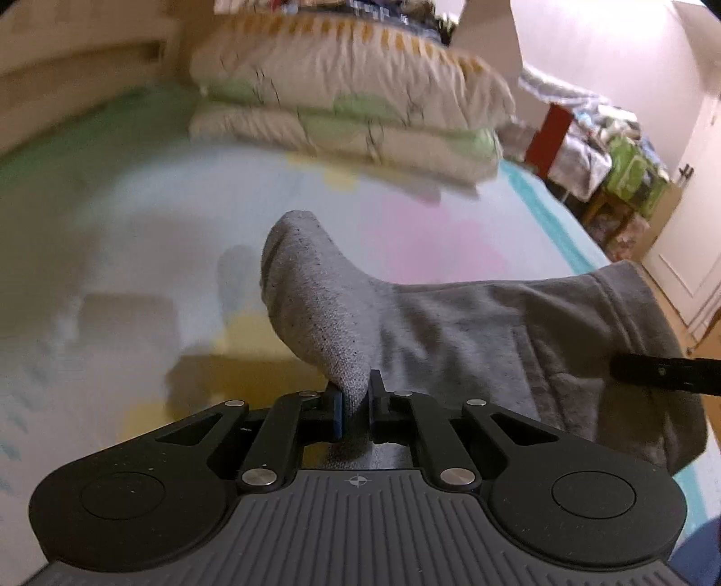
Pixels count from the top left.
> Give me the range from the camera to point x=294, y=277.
The depth of point x=294, y=277 is 14.6 centimetres.
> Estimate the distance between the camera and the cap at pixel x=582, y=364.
No cap in view, so I can't say.
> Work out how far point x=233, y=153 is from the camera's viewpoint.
Looking through the camera, point x=233, y=153 is about 50.5 centimetres away.
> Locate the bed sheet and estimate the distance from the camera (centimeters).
x=135, y=253, 28.3 centimetres
